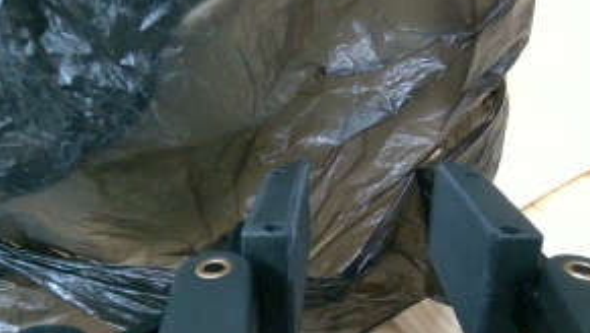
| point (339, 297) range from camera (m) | 0.111 |
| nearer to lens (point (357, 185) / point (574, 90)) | point (357, 185) |
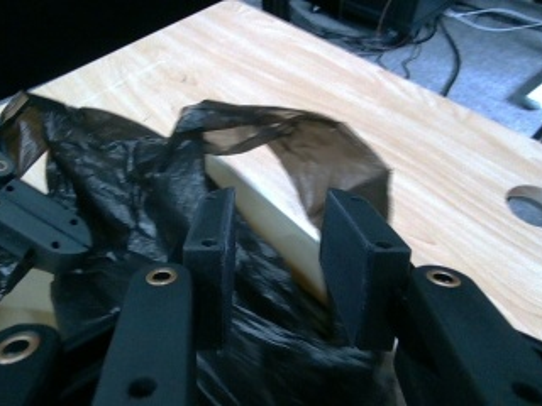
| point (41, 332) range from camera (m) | 0.055 |
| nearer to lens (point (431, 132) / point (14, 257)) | point (14, 257) |
